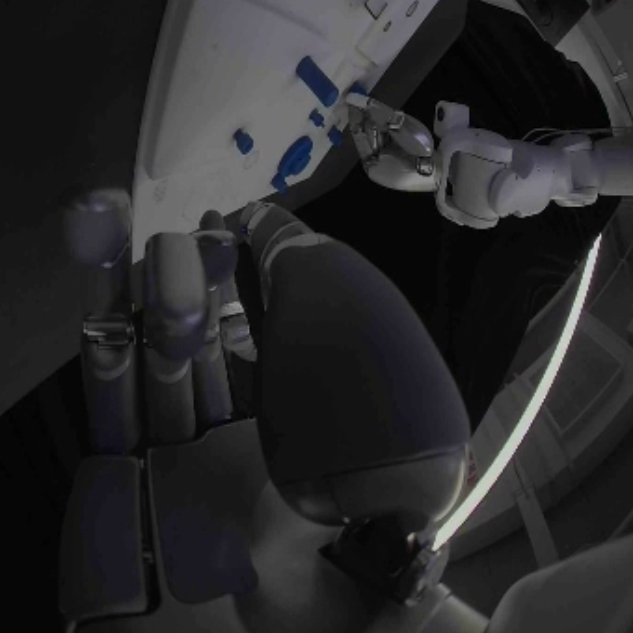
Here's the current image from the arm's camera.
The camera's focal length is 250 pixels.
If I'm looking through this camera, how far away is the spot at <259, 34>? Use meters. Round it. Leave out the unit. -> 0.11
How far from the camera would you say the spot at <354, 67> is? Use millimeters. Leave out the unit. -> 237
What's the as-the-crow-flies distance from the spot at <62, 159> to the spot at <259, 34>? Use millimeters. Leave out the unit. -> 132
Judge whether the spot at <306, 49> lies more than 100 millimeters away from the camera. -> Yes.
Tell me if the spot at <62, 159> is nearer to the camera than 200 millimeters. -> Yes.
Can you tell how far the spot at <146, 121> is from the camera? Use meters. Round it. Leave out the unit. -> 0.11
